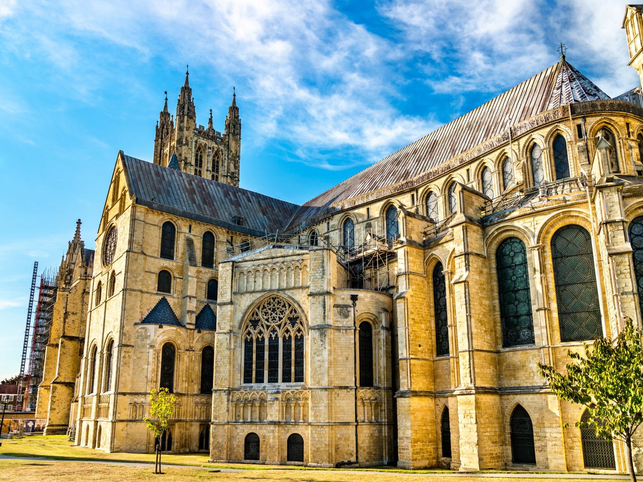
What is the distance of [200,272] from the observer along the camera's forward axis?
3661cm

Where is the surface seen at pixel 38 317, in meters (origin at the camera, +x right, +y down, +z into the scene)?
(-35.70, 9.65, 71.23)

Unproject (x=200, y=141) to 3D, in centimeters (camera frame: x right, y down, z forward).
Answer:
(-1371, -1126, 6399)

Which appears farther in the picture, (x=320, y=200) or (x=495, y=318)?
(x=320, y=200)

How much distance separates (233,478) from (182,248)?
2024cm

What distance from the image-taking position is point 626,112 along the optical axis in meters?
26.7

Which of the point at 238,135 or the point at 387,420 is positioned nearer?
the point at 387,420

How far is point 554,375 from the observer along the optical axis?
54.1ft

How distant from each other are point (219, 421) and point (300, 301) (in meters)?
7.01

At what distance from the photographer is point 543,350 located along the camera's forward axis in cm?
2098

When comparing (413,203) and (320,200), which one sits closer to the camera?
(413,203)

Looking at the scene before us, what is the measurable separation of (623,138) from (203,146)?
155 feet

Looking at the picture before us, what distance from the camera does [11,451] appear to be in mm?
30198

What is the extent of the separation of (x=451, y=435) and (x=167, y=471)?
1138 centimetres

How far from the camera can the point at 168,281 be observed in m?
35.9

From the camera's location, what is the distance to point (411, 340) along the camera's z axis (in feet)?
80.8

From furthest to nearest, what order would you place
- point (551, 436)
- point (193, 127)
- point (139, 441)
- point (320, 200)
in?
point (193, 127) → point (320, 200) → point (139, 441) → point (551, 436)

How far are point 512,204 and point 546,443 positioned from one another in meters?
9.66

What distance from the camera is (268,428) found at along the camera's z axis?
26.4 metres

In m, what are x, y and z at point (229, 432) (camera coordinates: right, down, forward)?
(-4.41, 9.20, 27.07)

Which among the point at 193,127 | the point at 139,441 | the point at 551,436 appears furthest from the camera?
the point at 193,127

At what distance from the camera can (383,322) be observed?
2745cm

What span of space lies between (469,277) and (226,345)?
42.3 feet
